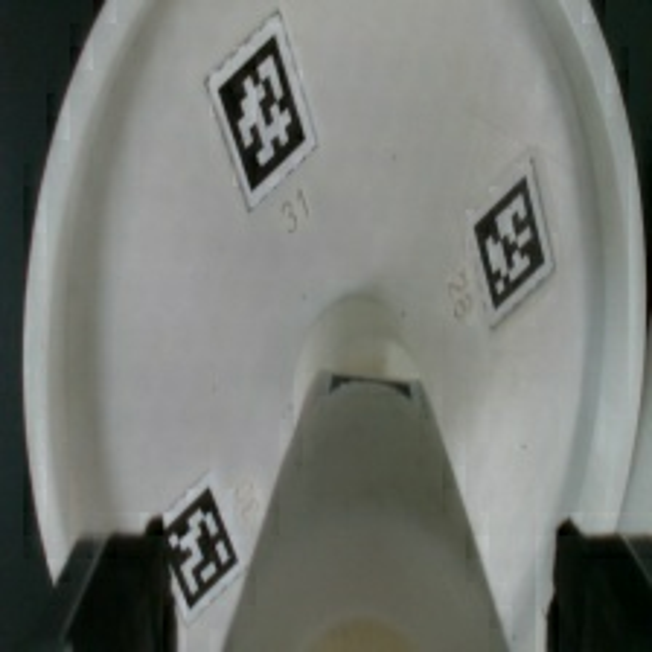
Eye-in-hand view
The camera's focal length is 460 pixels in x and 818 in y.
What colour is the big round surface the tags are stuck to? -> It's white, or a pale off-white.
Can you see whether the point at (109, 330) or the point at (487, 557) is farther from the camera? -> the point at (487, 557)
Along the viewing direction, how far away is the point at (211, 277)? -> 15.1 cm
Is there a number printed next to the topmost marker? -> Yes, there's a number just below it.
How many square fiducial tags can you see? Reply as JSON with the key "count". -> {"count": 3}
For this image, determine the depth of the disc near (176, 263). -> 14.8 cm
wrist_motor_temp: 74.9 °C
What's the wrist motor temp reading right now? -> The wrist motor is reading 74.9 °C.
